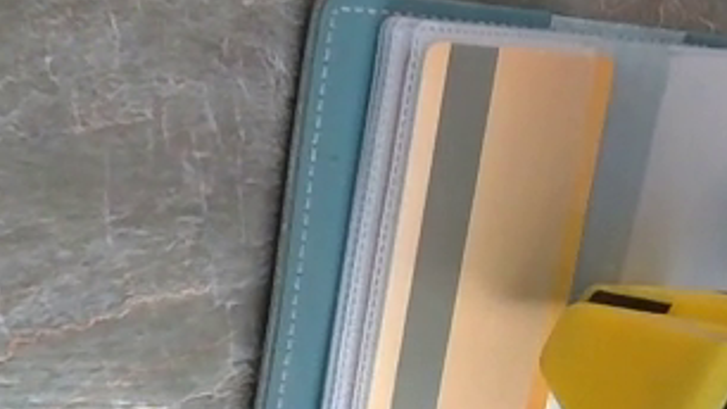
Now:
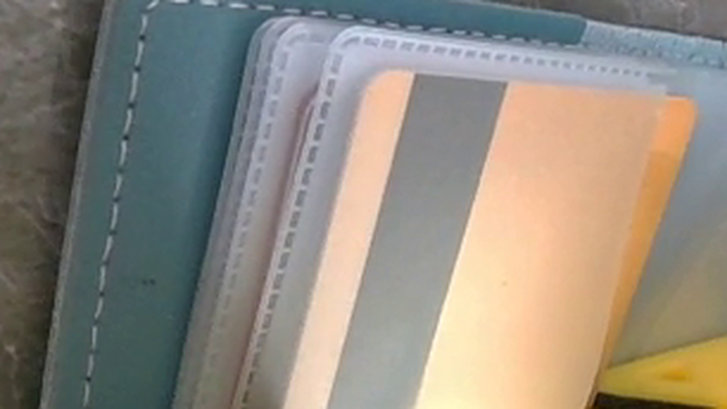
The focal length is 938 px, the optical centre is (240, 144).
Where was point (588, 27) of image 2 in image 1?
[553, 18]
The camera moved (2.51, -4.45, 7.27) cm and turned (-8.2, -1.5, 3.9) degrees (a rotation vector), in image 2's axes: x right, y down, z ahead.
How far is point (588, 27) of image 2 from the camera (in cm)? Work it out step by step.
Match in image 1: (553, 18)
Lens distortion: small
Without the rotation = (553, 18) rotated by (8.2, 1.5, -3.9) degrees = (577, -147)
Disparity in y = -147 - 27 = -174 px
Pixels from centre = -147 - 144 = -291 px
Depth = (focal length * move down - pixels from centre * move ahead) / disparity = (938 * (-4.45) - (-291) * 7.27) / (-174) = (-4174.1 - (-2115.57)) / (-174) = -2058.53 / (-174) = 11.8 cm
